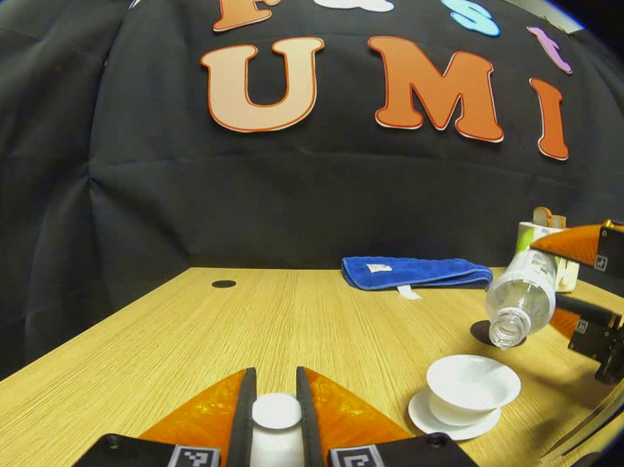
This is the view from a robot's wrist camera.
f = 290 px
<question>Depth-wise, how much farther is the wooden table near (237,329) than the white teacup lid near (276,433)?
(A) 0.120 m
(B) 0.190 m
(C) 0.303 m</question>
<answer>C</answer>
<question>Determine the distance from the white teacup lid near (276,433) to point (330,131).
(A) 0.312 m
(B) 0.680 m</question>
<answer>B</answer>
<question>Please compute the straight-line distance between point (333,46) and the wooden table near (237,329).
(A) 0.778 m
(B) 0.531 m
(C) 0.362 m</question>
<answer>A</answer>
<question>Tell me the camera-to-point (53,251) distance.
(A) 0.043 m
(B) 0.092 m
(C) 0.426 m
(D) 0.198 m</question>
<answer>C</answer>
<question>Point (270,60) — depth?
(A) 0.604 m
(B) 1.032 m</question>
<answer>A</answer>
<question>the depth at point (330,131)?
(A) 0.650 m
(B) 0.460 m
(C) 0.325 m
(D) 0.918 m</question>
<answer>A</answer>
